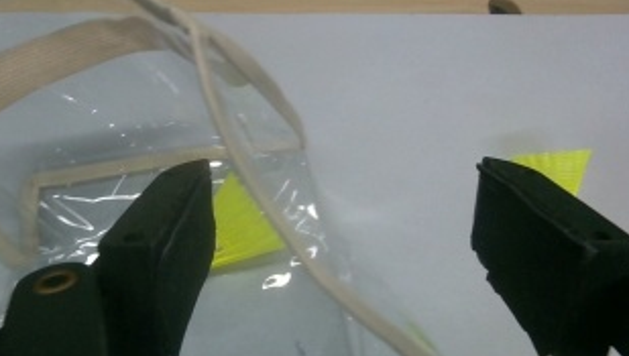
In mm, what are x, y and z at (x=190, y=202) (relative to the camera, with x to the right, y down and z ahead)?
(-22, 4, 79)

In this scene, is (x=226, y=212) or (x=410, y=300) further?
(x=410, y=300)

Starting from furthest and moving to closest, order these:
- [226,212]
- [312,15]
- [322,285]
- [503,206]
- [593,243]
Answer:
[312,15] > [226,212] > [322,285] > [503,206] > [593,243]

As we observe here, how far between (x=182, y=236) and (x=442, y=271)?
32.7 cm

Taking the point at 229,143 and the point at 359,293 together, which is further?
the point at 359,293

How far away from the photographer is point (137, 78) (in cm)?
33.8

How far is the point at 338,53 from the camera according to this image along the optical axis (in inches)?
16.01

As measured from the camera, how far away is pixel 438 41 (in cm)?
45.0

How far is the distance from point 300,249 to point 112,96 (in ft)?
0.822

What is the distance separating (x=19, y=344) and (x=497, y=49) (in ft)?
1.658

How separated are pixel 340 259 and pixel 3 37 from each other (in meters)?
0.309

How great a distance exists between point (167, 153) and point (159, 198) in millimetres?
262

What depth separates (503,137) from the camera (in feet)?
1.428

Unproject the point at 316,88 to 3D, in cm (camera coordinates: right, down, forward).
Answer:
(0.2, -7.9, 38.7)

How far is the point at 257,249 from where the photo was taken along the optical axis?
12.34 inches

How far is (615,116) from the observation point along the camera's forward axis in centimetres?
49.6

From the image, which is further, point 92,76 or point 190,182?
point 92,76

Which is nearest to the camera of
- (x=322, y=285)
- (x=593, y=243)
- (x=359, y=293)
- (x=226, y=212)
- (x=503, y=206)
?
(x=593, y=243)

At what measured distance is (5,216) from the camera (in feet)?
0.893

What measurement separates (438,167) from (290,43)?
175 millimetres

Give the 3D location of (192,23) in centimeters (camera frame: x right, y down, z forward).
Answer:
(-4.6, -5.9, 16.3)

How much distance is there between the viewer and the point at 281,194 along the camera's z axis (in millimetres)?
345

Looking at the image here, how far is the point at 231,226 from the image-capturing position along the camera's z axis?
30.9cm
